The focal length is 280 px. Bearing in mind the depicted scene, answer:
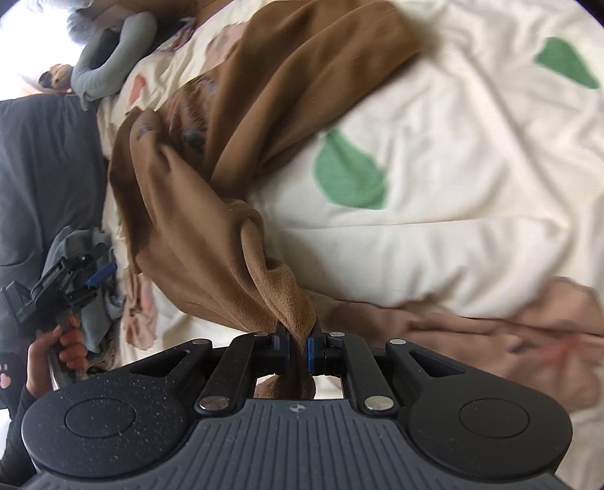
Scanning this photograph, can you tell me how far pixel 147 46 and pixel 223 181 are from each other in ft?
1.79

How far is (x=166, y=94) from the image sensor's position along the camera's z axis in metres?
0.42

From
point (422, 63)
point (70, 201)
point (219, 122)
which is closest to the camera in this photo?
point (422, 63)

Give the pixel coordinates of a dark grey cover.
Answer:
(42, 158)

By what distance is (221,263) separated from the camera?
0.17 metres

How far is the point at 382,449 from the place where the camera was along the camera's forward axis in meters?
0.04

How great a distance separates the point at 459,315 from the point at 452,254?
0.04m

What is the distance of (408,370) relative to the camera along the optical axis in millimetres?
70

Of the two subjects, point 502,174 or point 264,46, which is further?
point 264,46

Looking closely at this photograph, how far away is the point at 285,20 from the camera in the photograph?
0.647 feet

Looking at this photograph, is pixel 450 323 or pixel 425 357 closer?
pixel 425 357

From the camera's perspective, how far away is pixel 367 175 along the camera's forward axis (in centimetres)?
19.2

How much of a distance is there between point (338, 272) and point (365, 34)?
0.601 ft

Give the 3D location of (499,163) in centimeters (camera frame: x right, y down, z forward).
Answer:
(12.1, -5.5, 13.2)

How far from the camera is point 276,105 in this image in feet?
0.69

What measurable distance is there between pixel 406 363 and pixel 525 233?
11.3 centimetres

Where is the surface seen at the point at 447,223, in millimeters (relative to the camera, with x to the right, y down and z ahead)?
(89, -18, 152)

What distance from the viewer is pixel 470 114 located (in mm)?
142
